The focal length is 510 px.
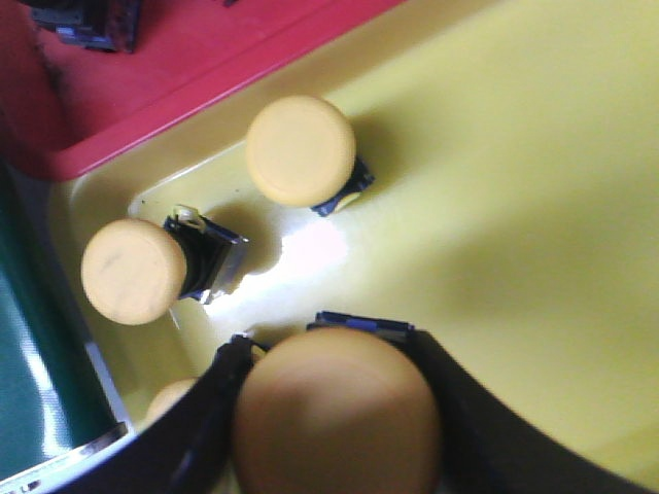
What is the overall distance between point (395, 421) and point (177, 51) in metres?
0.232

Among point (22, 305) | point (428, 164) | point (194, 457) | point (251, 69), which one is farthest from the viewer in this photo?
point (428, 164)

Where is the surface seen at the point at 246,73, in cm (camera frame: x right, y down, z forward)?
(-3.5, -7.1, 22.3)

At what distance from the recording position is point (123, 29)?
0.250 meters

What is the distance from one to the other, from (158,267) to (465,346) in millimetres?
147

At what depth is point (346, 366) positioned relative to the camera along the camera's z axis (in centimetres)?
8.7

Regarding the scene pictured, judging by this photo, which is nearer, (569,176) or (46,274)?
(46,274)

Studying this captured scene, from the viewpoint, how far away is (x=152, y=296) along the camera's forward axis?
18.4 cm

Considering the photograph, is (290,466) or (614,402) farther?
(614,402)

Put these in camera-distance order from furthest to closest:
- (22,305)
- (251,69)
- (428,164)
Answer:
(428,164) → (251,69) → (22,305)

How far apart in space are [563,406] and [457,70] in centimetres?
16.4

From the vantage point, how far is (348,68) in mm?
239

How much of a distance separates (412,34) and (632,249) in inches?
5.51

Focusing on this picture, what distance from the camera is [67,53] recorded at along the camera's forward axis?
26.9cm

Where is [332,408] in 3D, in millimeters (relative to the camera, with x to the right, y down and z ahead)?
(1, 29, 85)

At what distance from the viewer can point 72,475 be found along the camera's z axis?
0.217 m

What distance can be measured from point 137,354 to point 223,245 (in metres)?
0.068

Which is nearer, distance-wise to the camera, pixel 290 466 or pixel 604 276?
pixel 290 466

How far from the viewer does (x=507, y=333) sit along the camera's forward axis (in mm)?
240

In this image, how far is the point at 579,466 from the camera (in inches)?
2.53

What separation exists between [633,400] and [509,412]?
19.3cm

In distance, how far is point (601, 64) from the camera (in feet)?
0.759

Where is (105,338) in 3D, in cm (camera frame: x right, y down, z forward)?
(-9.8, 4.6, 22.7)
